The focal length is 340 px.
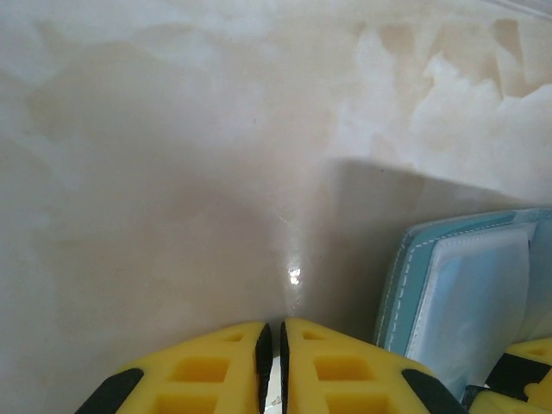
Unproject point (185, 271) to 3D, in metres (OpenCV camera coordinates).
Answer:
(-0.020, 0.014, 0.079)

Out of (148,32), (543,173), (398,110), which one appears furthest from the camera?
(543,173)

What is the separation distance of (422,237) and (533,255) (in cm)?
5.5

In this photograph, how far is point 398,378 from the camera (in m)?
0.060

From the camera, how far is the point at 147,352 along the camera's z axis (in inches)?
3.18

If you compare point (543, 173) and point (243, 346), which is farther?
point (543, 173)

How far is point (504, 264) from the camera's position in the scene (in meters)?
0.099

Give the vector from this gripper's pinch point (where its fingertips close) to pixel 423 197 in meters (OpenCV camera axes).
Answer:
(0.043, -0.038, 0.004)

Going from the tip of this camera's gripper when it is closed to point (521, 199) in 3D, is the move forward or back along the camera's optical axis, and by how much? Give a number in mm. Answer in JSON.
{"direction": "forward", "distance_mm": 19}

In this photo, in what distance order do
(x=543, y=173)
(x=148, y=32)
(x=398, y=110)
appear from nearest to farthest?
(x=148, y=32) → (x=398, y=110) → (x=543, y=173)

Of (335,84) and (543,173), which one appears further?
(543,173)

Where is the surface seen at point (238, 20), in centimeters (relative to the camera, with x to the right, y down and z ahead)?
(-0.6, -3.8, 6.8)

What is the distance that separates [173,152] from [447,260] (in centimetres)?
7.2

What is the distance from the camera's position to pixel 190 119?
0.070 m

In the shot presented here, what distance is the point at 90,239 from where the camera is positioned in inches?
2.73

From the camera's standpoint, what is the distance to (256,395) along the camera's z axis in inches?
3.17

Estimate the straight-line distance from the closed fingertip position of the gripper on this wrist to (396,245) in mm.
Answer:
43

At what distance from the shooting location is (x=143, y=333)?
7.9 centimetres

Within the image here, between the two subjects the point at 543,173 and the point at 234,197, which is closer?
the point at 234,197

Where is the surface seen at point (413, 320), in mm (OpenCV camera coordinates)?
(36, 28, 86)

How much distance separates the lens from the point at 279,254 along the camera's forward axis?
8.6cm

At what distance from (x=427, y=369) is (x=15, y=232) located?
0.274ft

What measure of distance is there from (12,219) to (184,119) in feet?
0.124

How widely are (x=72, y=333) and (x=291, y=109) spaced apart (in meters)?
0.069

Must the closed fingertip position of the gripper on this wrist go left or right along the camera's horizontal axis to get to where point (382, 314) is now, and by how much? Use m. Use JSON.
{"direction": "right", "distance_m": 0.029}

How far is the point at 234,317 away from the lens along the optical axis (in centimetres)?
8.7

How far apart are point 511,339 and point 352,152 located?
90 millimetres
